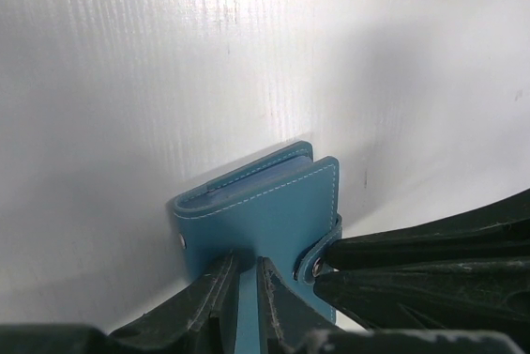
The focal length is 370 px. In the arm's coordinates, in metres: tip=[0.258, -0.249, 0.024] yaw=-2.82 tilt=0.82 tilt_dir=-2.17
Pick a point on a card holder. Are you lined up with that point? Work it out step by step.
Card holder: at (272, 207)
Spot straight below the gripper: (232, 255)
Gap right in the picture ≈ 0.018 m
Gap up in the picture ≈ 0.017 m
Picture right, in the arm's axes = (cos(yaw), sin(yaw)) = (cos(-2.82), sin(-2.82)) = (-0.949, -0.316)
Picture up, in the arm's axes = (-sin(yaw), cos(yaw)) = (0.316, -0.949)
Move = gap right * picture right + gap up * picture up = 0.018 * (-0.949, -0.316) + 0.017 * (0.316, -0.949) = (-0.012, -0.022) m
New position = tip + move = (0.258, -0.249) + (-0.012, -0.022) = (0.246, -0.271) m
Length of the move = sqrt((-0.012)^2 + (-0.022)^2) = 0.025 m
Lined up (within 0.02 m)? 0.025 >= 0.02, so no
